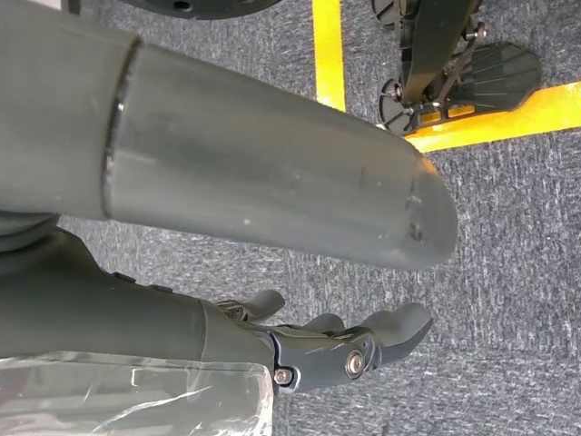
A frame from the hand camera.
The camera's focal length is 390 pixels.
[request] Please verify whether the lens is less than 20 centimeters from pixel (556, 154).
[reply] no
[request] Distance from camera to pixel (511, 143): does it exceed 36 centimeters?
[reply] yes
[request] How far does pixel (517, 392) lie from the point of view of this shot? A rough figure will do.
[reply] Roughly 51 centimeters.
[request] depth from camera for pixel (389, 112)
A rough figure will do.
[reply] Looks like 61 centimeters.
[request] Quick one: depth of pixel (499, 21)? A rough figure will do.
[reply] It's 52 centimeters away.
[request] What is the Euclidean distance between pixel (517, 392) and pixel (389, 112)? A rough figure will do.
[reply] Approximately 45 centimeters.
